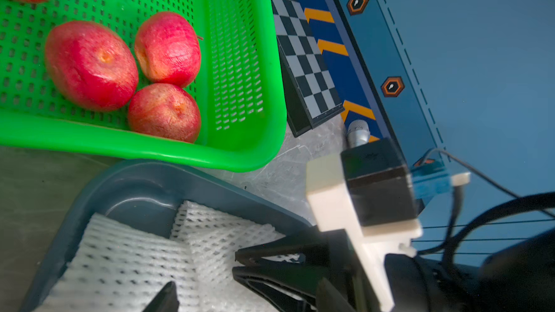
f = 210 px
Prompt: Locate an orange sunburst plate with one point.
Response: I don't see the orange sunburst plate anywhere in the frame.

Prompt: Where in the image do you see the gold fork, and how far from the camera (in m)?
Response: No gold fork in view, so I can't say.

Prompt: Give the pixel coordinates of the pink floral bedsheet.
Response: The camera can't see the pink floral bedsheet from here.

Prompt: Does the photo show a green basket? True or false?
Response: True

